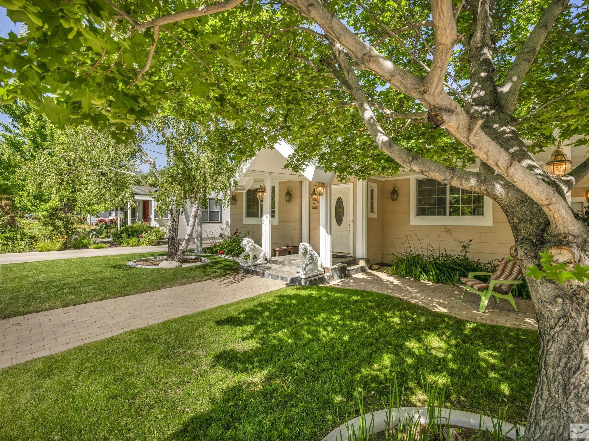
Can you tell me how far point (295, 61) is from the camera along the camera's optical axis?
440 cm

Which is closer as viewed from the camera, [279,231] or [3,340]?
[3,340]

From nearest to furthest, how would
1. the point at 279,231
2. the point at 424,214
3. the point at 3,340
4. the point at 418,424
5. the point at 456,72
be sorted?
the point at 418,424 → the point at 3,340 → the point at 456,72 → the point at 424,214 → the point at 279,231

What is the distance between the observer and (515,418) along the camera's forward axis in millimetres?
2222

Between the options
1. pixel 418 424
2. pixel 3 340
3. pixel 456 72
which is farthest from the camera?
pixel 456 72

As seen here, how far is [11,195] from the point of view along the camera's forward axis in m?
16.1

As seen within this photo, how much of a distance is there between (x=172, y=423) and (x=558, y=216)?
10.4ft

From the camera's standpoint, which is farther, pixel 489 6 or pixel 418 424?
pixel 489 6

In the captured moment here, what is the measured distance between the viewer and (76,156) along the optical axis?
851 cm

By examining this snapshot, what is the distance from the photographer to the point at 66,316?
487cm

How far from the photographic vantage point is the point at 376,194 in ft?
30.2

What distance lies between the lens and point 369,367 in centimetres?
297

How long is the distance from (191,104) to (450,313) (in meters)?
6.13

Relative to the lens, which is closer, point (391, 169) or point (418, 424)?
point (418, 424)

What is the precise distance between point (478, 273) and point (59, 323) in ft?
26.2

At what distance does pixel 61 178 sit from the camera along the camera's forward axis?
8710mm

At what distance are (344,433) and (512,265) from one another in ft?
17.7

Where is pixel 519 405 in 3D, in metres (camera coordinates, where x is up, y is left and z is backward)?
(-1.68, -2.04, -2.37)

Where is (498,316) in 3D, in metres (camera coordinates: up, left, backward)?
(-1.73, -3.69, -4.73)

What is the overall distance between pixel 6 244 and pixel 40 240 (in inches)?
45.5

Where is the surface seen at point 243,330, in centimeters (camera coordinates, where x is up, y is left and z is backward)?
(-166, 77, -408)

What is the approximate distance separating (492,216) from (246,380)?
301 inches

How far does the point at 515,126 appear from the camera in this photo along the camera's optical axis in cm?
203
